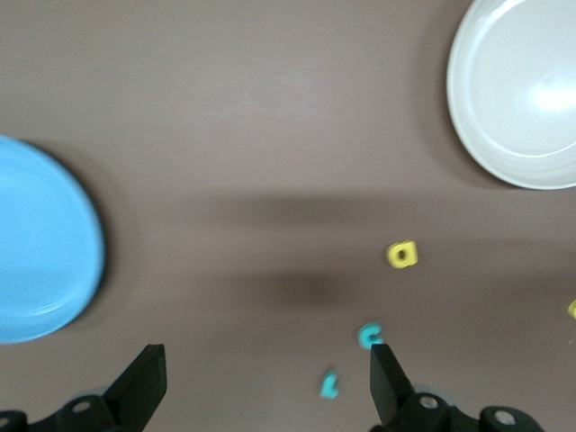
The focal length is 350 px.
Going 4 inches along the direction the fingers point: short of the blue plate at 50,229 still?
yes
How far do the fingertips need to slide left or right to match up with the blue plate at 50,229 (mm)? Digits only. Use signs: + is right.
-221
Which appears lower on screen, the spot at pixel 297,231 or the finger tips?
the finger tips
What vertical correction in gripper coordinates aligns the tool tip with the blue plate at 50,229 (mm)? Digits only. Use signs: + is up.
38
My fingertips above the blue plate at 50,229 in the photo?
no
